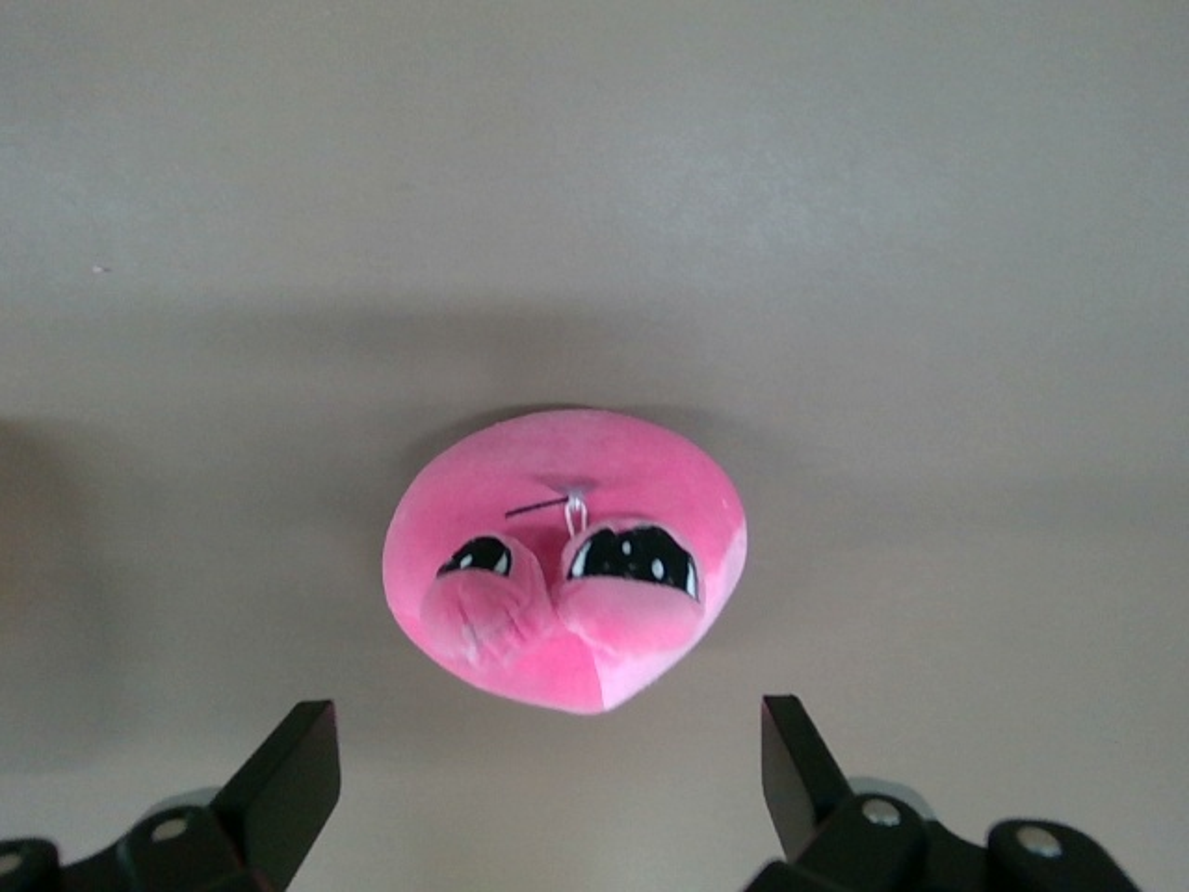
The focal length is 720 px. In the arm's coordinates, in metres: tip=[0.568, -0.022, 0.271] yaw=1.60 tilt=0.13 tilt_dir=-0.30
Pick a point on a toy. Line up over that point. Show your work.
Toy: pixel (567, 547)
Where the gripper would land: (582, 518)
Error right in the image ≈ -0.005 m
Error up in the image ≈ -0.008 m
Image right, in the arm's axes = (cos(yaw), sin(yaw)) = (cos(1.60), sin(1.60)) = (-0.029, 1.000)
Image up, in the arm's axes = (-sin(yaw), cos(yaw)) = (-1.000, -0.029)
Move = error right × image right + error up × image up = -0.005 × (-0.029, 1.000) + (-0.008) × (-1.000, -0.029) = (0.008, -0.005) m
Goal = tip + move = (0.568, -0.022) + (0.008, -0.005) = (0.576, -0.027) m
Length of the move = √(0.008² + (-0.005)²) = 0.009 m
Lined up to begin with (within 0.02 m)? 0.009 < 0.02, so yes
